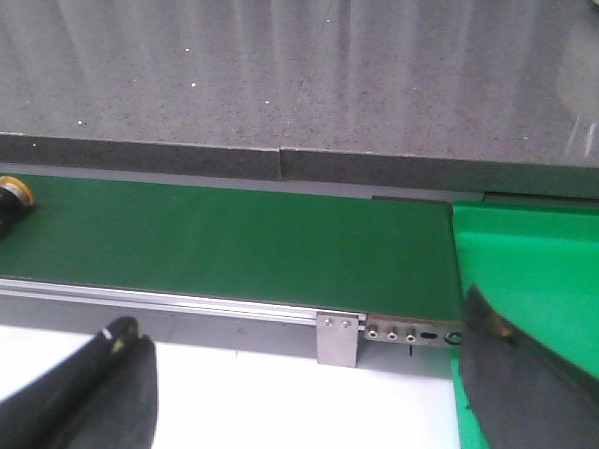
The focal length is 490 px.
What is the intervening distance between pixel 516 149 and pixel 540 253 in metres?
0.115

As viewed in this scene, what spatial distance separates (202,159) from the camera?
21.48 inches

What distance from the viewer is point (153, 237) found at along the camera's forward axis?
1.496 feet

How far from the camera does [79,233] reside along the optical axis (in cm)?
46.3

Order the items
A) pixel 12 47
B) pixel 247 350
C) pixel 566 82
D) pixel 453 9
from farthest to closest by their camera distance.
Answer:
pixel 453 9
pixel 12 47
pixel 566 82
pixel 247 350

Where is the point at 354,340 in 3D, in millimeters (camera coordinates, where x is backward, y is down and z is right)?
(-402, 94, 45)

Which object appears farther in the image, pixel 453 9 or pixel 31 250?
pixel 453 9

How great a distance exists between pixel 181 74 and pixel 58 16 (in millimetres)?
393

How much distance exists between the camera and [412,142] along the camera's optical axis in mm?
531

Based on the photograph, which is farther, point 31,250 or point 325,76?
point 325,76

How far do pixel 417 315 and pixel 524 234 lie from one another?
235mm

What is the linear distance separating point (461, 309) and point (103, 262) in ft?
1.001

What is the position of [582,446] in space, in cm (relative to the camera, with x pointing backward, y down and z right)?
(-6.9, 3.1, 3.9)

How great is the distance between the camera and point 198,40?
78.9 cm

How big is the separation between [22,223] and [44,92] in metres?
0.249

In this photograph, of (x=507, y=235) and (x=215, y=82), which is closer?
(x=507, y=235)

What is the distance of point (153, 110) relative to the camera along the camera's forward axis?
60.0 cm

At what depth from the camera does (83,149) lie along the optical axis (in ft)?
1.839

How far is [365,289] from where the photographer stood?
40.5cm

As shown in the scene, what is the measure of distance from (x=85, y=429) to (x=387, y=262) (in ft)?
1.187

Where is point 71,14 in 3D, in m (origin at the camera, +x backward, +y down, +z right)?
(-0.906, -0.391, -0.425)

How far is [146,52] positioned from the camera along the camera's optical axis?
29.57 inches

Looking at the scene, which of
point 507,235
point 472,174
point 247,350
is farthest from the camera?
point 507,235
